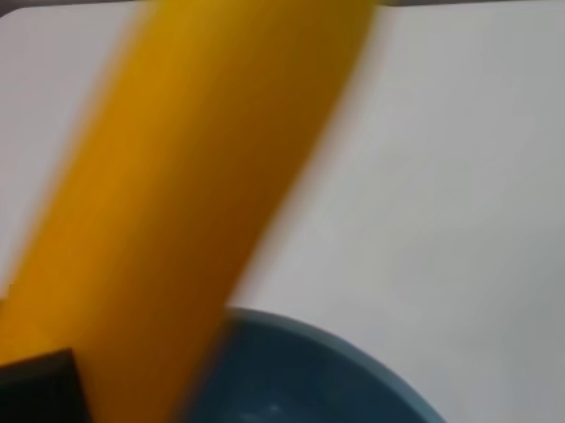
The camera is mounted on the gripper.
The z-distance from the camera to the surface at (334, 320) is 35.2 cm.
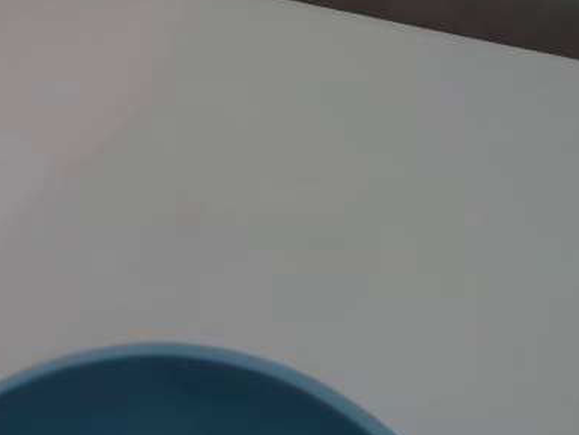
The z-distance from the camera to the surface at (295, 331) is 36.6 cm.
